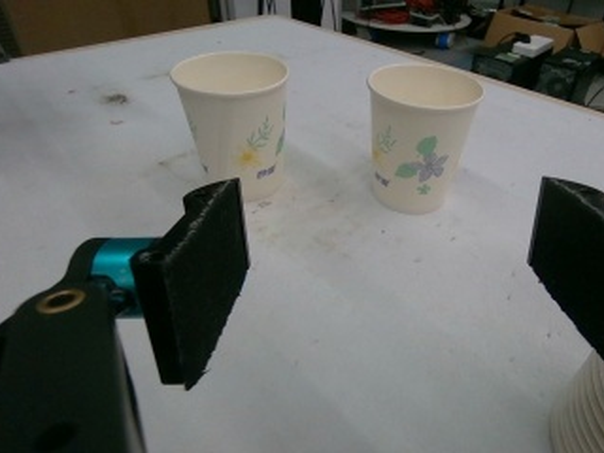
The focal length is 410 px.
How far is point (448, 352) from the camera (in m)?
0.20
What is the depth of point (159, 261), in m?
0.07
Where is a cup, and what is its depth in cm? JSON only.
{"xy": [231, 83], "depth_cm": 28.1}
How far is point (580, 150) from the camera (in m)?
0.36
